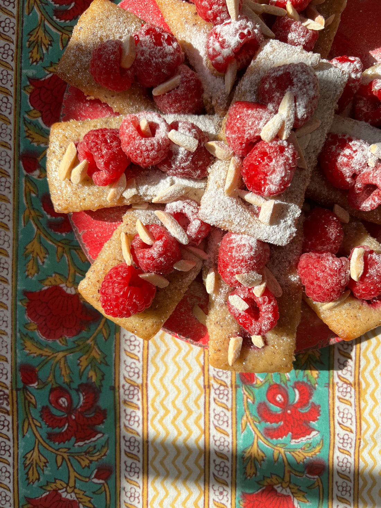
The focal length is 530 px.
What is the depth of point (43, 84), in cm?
26.8
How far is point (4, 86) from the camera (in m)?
0.268
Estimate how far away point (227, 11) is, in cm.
22.0
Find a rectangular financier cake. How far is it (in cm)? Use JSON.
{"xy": [295, 192], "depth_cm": 22.3}
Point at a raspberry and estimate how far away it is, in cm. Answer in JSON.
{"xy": [293, 84], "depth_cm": 20.6}
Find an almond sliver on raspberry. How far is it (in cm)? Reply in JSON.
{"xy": [357, 263], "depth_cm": 22.3}
